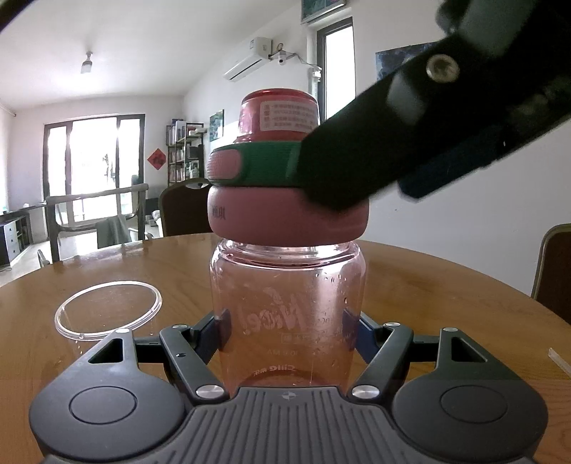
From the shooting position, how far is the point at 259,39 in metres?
1.997

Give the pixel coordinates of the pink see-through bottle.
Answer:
(287, 314)

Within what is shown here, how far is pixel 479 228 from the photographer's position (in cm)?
107.5

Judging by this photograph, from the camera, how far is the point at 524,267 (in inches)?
35.19

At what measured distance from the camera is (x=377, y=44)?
49.81 inches

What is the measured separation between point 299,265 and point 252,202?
0.082ft

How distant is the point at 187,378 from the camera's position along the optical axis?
0.068 meters

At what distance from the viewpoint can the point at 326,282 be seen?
9.1cm

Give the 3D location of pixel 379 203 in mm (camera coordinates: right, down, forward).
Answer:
(521, -301, 1561)

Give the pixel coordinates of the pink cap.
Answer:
(257, 219)

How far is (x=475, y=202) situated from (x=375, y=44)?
1.168 m

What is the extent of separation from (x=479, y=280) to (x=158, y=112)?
5.040 metres

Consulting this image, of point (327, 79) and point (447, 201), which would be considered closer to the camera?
point (447, 201)

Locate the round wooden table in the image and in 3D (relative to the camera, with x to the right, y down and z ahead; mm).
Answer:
(410, 271), at (219, 36, 474)

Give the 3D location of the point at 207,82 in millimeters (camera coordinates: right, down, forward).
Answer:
(-1292, -2537, 3261)

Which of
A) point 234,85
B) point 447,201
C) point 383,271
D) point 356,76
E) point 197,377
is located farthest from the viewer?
point 234,85

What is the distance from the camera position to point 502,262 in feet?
3.266

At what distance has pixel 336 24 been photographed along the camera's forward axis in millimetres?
1558

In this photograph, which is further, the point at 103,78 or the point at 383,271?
the point at 103,78

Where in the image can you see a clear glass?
(107, 308)

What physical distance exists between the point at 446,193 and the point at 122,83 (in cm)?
452.4
